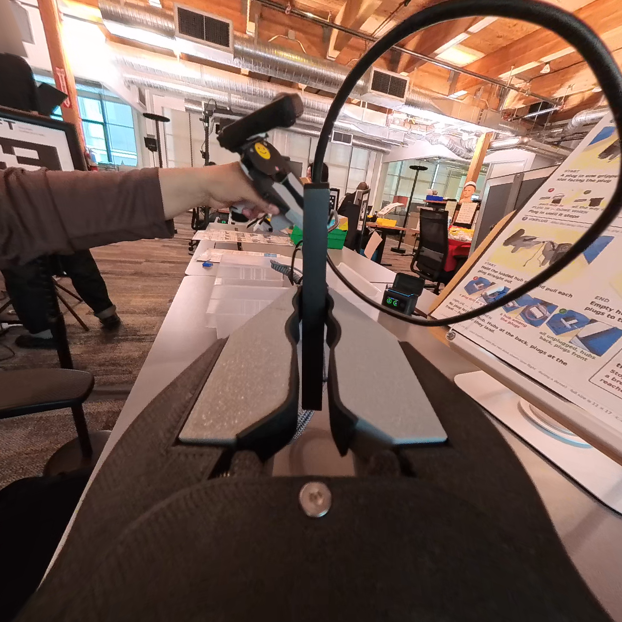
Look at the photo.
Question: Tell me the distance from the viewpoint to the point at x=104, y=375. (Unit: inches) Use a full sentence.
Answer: The camera sees the point at x=104, y=375 at a depth of 56.0in.

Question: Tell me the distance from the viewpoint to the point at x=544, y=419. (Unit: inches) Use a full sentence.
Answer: The camera sees the point at x=544, y=419 at a depth of 13.7in.

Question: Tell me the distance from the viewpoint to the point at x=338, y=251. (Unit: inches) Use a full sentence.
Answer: The camera sees the point at x=338, y=251 at a depth of 54.4in.

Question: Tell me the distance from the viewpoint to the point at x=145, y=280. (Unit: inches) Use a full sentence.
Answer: The camera sees the point at x=145, y=280 at a depth of 109.3in.

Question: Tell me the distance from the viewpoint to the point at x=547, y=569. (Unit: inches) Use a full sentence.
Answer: The camera sees the point at x=547, y=569 at a depth of 1.7in.

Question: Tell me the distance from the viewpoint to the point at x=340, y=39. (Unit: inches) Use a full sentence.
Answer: The camera sees the point at x=340, y=39 at a depth of 154.9in.

